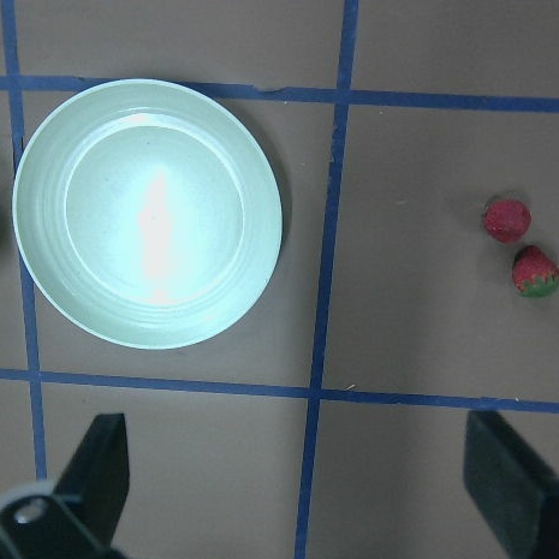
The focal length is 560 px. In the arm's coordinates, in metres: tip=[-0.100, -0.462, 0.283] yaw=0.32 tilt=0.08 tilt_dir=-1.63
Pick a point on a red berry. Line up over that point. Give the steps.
Red berry: pixel (507, 216)
Where the gripper would land: (288, 234)
Gap right in the picture: about 0.156 m
Gap up in the picture: about 0.016 m
Picture right, in the arm's axes = (cos(yaw), sin(yaw)) = (cos(0.32), sin(0.32)) = (0.949, 0.315)
Picture up, in the arm's axes = (-sin(yaw), cos(yaw)) = (-0.315, 0.949)
Move = gap right * picture right + gap up * picture up = 0.156 * (0.949, 0.315) + 0.016 * (-0.315, 0.949) = (0.143, 0.064) m
Goal = tip + move = (-0.100, -0.462) + (0.143, 0.064) = (0.043, -0.398) m
Distance to move = sqrt(0.143^2 + 0.064^2) = 0.157 m
Lined up to begin with (within 0.02 m)? 0.157 >= 0.02, so no
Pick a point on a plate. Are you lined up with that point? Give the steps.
Plate: pixel (147, 215)
Where the gripper would land: (288, 234)
Gap right in the picture: about -0.108 m
Gap up in the picture: about 0.018 m
Picture right, in the arm's axes = (cos(yaw), sin(yaw)) = (cos(0.32), sin(0.32)) = (0.949, 0.315)
Picture up, in the arm's axes = (-sin(yaw), cos(yaw)) = (-0.315, 0.949)
Move = gap right * picture right + gap up * picture up = -0.108 * (0.949, 0.315) + 0.018 * (-0.315, 0.949) = (-0.108, -0.017) m
Goal = tip + move = (-0.100, -0.462) + (-0.108, -0.017) = (-0.208, -0.479) m
Distance to move = sqrt((-0.108)^2 + (-0.017)^2) = 0.109 m
Lined up (within 0.02 m)? 0.109 >= 0.02, so no
